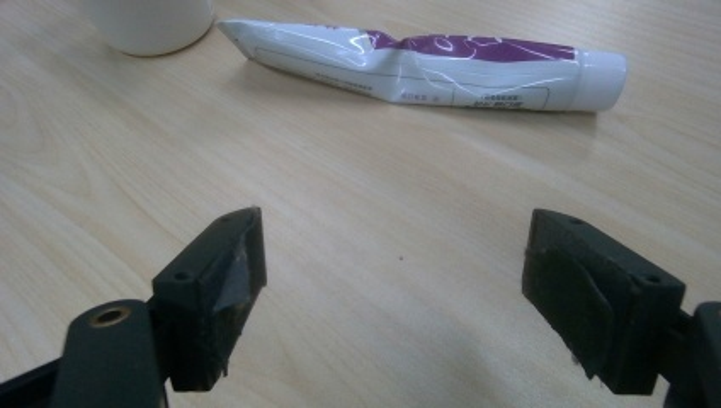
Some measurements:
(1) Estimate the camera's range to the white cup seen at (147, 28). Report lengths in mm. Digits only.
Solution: 205
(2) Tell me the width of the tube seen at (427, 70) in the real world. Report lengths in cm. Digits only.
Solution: 3.3
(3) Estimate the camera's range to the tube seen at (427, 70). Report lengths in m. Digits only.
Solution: 0.185
